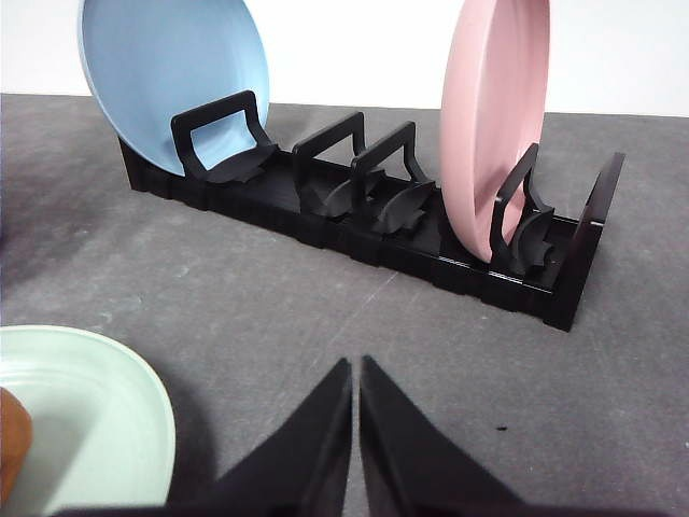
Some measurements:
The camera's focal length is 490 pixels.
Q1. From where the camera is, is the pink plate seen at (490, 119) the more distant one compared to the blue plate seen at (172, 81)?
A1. no

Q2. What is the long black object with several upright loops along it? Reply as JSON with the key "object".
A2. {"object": "dish rack"}

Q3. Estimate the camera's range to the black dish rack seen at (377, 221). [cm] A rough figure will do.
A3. ~37 cm

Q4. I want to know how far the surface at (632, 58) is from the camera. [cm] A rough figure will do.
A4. ~63 cm

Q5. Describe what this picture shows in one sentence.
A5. A black dish rack holding a light blue plate and a pink plate stands on a dark grey surface, with a pale green plate holding a brownish-orange item at the lower left and dark gripper fingers at the bottom.

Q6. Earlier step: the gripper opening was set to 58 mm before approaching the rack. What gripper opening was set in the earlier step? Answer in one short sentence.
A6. The gripper opening was set to 58 mm.

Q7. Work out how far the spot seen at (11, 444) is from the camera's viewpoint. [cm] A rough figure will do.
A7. ~20 cm

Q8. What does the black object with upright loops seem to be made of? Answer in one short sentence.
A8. It seems to be made of plastic.

